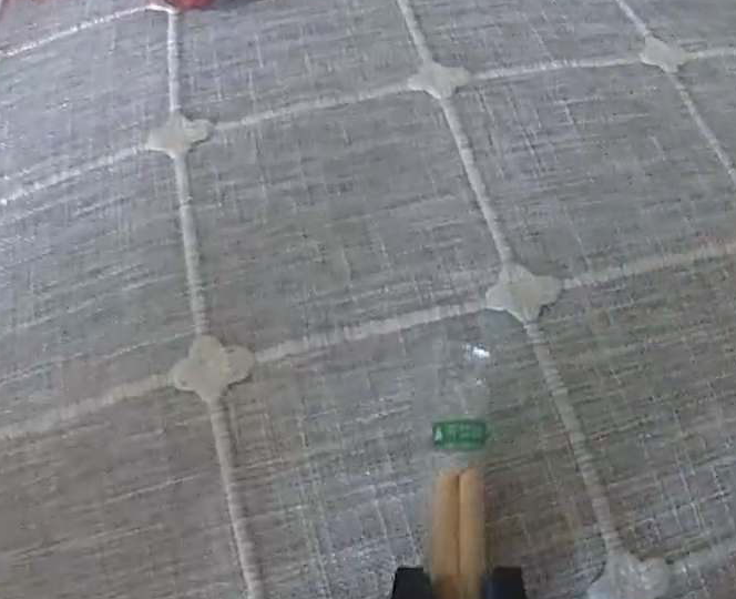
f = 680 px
The point at (491, 215) is how far from the point at (721, 254)?
(A) 0.06 m
(B) 0.11 m
(C) 0.03 m
(D) 0.02 m
A
How far back from the lens is the point at (473, 566)?
(A) 0.16 m
(B) 0.12 m
B
The point at (491, 215) closer than 0.073 m to the lens?
(A) No
(B) Yes
A
The point at (462, 160) to the point at (725, 129), how far?
(A) 0.04 m
(B) 0.08 m
B
What's the z-distance of the point at (462, 160) from the camera?
(A) 0.03 m
(B) 0.06 m
(C) 0.17 m
(D) 0.10 m
C
Is it the point at (50, 168) or the point at (341, 321) that's farther from the camera?
(A) the point at (341, 321)
(B) the point at (50, 168)
B
How much distance separates the camera from the point at (721, 254)?
(A) 0.08 m
(B) 0.16 m
B
For the log: distance between the point at (473, 566) and the point at (341, 321)?
(A) 0.27 m
(B) 0.03 m
(C) 0.06 m
(D) 0.13 m
C
